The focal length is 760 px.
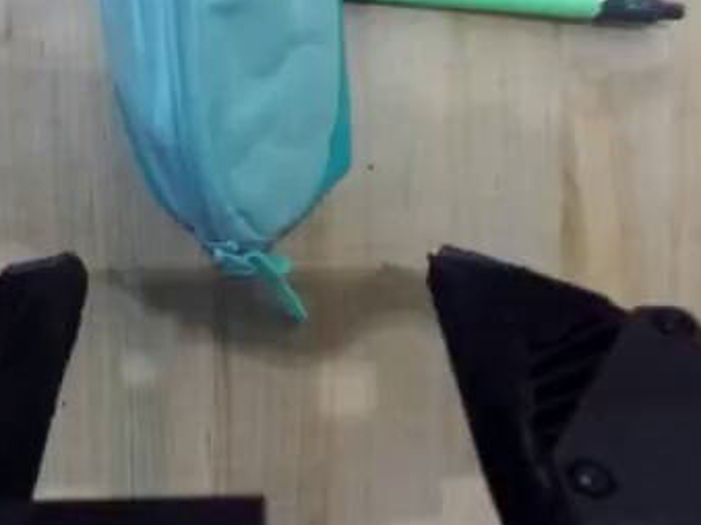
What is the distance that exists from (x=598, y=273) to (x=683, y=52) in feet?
0.309

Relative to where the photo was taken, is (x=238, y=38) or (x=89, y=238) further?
(x=89, y=238)

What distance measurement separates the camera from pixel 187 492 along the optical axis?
28.8 cm

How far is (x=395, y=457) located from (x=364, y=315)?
0.057m

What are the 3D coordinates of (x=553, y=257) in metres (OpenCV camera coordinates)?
(0.078, -0.002, 0.310)

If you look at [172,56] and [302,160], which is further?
[302,160]

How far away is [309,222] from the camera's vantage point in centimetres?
28.9

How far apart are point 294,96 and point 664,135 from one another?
0.562 feet

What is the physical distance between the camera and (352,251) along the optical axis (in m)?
0.294

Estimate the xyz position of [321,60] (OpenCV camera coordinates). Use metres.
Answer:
(-0.009, -0.060, 0.224)

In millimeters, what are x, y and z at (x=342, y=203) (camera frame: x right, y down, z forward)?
(-4, -23, 292)

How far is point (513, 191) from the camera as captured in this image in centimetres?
30.5

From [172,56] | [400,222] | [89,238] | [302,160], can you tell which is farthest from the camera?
[400,222]

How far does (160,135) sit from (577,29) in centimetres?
18.6

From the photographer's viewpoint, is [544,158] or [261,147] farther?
[544,158]

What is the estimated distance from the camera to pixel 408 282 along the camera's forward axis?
0.299 metres

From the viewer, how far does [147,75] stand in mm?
195

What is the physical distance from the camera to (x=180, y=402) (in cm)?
28.5

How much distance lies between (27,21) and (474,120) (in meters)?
0.174

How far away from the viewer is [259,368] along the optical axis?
0.950ft

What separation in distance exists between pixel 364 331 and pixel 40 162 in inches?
5.47

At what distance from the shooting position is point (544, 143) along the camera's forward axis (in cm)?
30.6

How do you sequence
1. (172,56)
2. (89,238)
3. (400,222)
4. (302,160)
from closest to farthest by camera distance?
(172,56) → (302,160) → (89,238) → (400,222)
